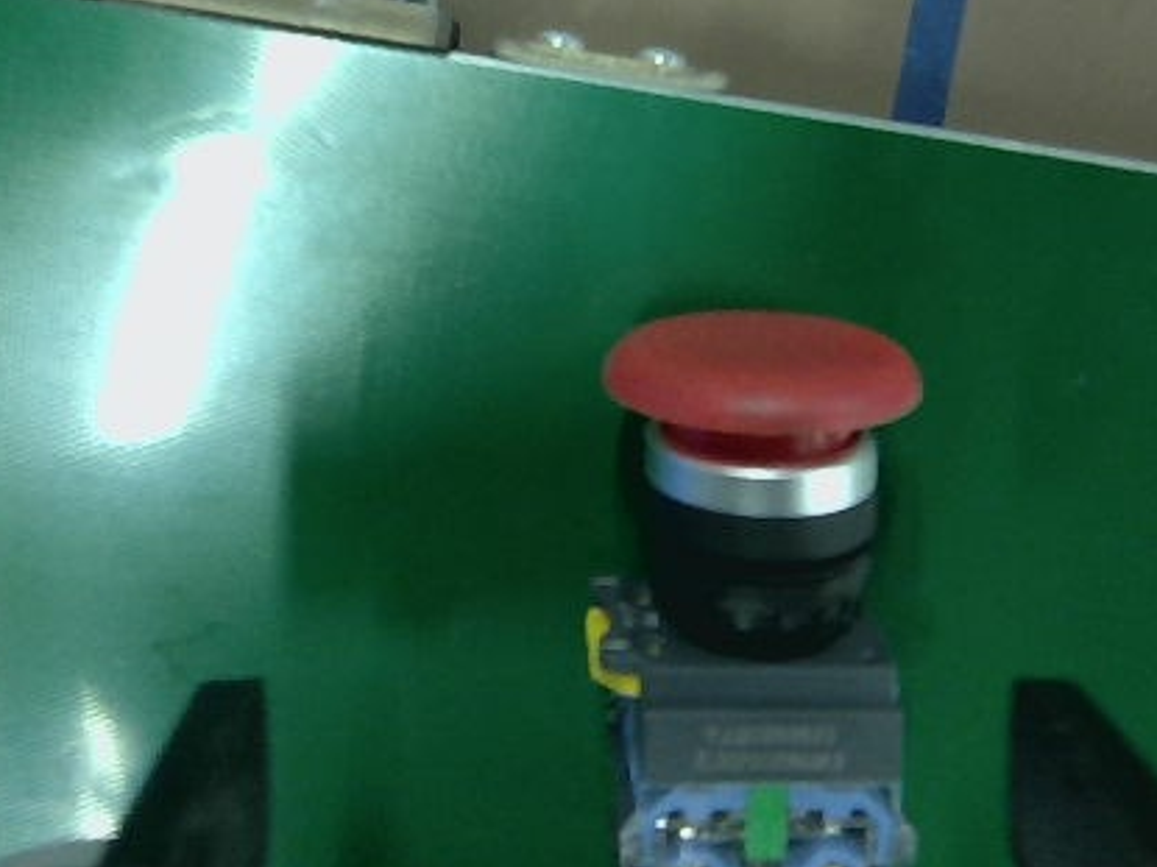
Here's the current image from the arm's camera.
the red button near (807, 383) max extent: 4 cm
